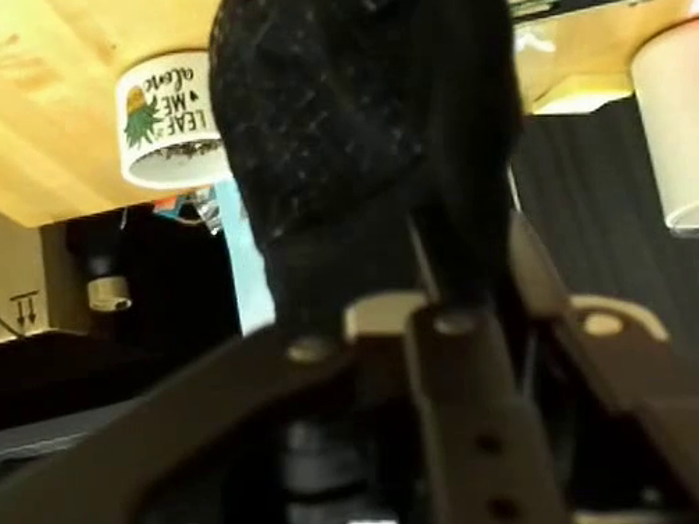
The range from the camera to pixel (78, 267) is 130.3 cm.
The depth of pixel (252, 413) is 10.7 cm.
In this image, the depth of pixel (78, 56) is roughly 55.4 cm.
Pixel (320, 474) sits 12.3 cm from the camera.
The photo places pixel (503, 224) at a depth of 15.5 cm.
